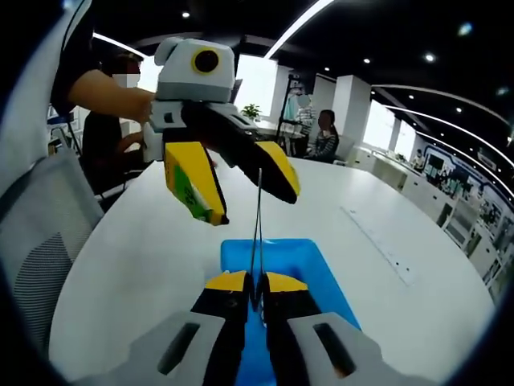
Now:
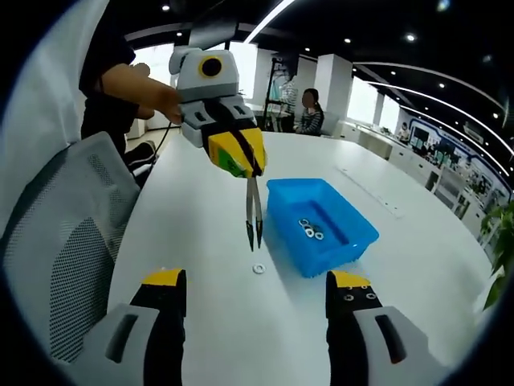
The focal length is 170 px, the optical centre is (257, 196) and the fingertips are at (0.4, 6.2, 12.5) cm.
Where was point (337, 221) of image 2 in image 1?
[320, 305]
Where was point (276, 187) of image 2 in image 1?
[233, 252]
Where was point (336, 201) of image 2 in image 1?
[323, 277]
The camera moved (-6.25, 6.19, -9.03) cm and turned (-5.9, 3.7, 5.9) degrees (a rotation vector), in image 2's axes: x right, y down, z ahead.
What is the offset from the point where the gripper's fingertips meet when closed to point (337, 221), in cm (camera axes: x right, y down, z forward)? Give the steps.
Match in image 1: (320, 305)
Lens distortion: too large to triangulate
Estimated depth ≈ 27.1 cm
Right of the camera ≈ 13.9 cm
Down from the camera ≈ 4.4 cm
From the fingertips = (right, down, depth) - fingertips = (13.9, 4.4, 27.1) - (0.4, 6.2, 12.5) = (13.5, -1.8, 14.6) cm
Would closing now pinch that exact spot? no
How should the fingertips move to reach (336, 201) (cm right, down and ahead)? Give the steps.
Match in image 1: (323, 277)
Lens distortion: too large to triangulate
Estimated depth ≈ 27.5 cm
Right of the camera ≈ 13.8 cm
Down from the camera ≈ 0.9 cm
From the fingertips = (right, down, depth) - fingertips = (13.8, 0.9, 27.5) - (0.4, 6.2, 12.5) = (13.4, -5.3, 15.0) cm
Would closing now pinch that exact spot? no
